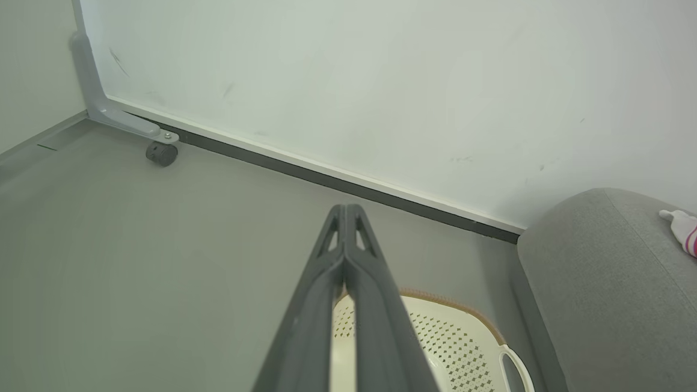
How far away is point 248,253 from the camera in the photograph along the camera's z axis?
585 millimetres

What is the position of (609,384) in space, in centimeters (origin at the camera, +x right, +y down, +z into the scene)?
(38.8, 28.0, 40.5)

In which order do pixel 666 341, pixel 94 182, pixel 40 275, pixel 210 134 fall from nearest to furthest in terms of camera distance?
pixel 666 341 → pixel 40 275 → pixel 94 182 → pixel 210 134

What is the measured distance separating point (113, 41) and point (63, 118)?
196mm

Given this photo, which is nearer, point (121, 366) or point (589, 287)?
point (121, 366)

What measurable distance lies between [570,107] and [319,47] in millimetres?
531

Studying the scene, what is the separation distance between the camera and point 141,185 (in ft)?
2.03

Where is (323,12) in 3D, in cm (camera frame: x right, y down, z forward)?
(-4.5, -34.2, 54.3)

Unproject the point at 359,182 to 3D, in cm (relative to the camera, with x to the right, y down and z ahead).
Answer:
(3.2, -3.5, 75.8)

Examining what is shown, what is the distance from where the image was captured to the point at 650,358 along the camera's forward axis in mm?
372

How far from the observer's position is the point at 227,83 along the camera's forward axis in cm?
64.3

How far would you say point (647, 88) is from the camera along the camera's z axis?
55.8cm

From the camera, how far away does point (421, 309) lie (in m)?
0.48

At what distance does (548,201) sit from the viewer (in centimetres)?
74.6

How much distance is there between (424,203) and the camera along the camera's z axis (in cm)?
77.4

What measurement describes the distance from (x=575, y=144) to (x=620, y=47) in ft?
0.67

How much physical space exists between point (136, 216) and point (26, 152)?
0.30m

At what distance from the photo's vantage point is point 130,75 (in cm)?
64.9

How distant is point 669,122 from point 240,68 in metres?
0.92

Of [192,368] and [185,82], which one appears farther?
[185,82]

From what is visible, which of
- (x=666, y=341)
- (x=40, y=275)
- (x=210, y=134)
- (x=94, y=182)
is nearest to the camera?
(x=666, y=341)

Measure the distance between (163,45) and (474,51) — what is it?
63.6cm

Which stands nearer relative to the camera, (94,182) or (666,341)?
(666,341)
